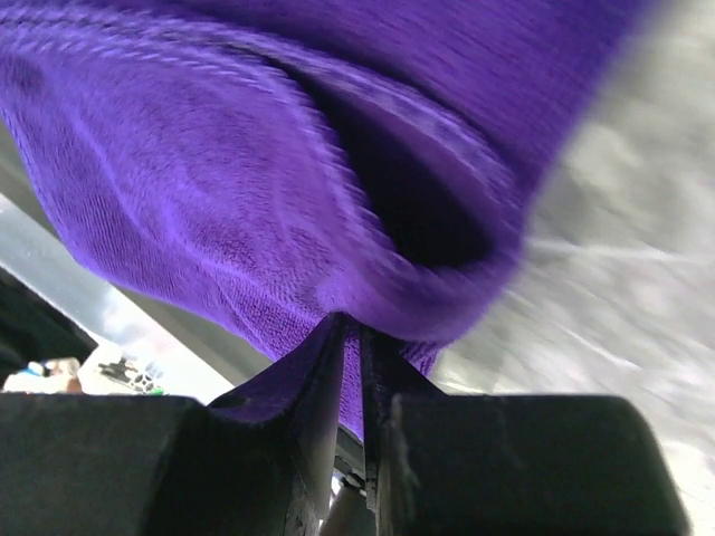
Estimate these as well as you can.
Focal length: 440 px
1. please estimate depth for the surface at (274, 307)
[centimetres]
16.1 centimetres.
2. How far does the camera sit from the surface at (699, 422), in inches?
4.3 inches.
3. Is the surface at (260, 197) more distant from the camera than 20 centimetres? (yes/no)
No.
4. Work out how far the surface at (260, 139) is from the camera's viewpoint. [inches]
4.4 inches.
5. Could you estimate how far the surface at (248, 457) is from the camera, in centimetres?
5.5 centimetres.
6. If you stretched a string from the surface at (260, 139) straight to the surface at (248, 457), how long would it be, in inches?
3.2 inches.
